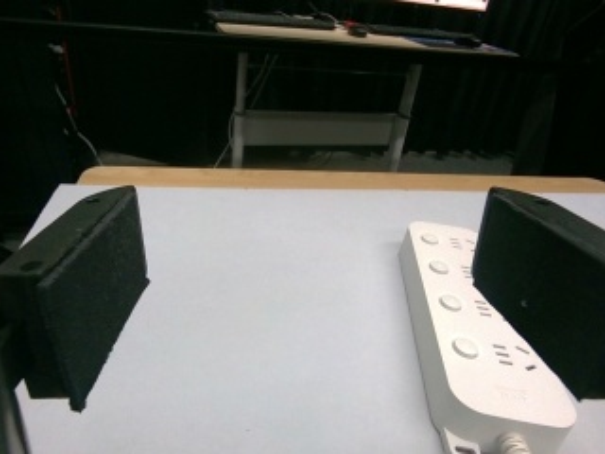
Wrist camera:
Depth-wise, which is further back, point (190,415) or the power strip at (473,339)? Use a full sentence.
Between point (190,415) and the power strip at (473,339), the more distant from the lens is the power strip at (473,339).

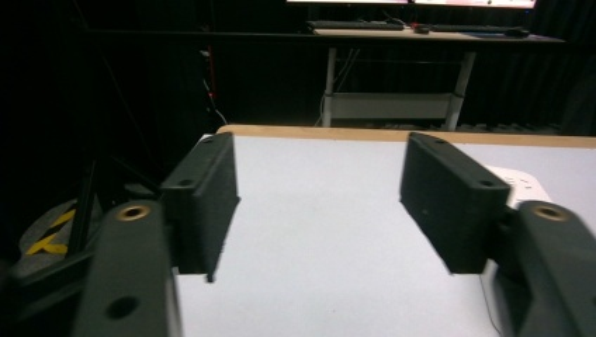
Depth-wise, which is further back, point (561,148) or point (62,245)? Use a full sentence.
Between point (561,148) and point (62,245), the more distant from the lens is point (62,245).

